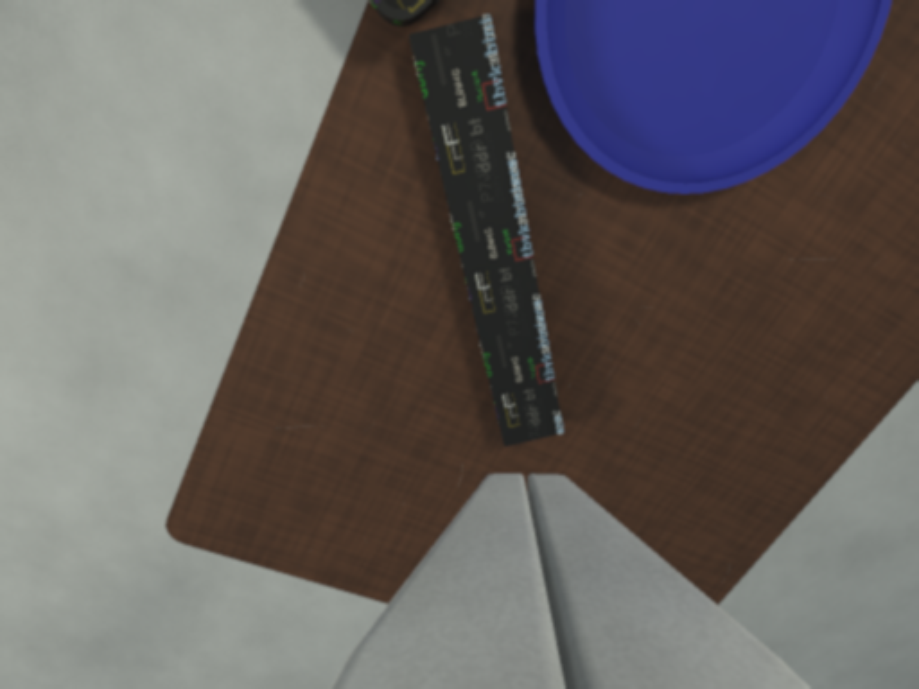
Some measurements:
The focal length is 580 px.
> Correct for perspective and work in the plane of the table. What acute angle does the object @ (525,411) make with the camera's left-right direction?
77°
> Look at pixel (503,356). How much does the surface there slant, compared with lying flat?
0°
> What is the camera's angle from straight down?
25°
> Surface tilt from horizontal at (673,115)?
0°
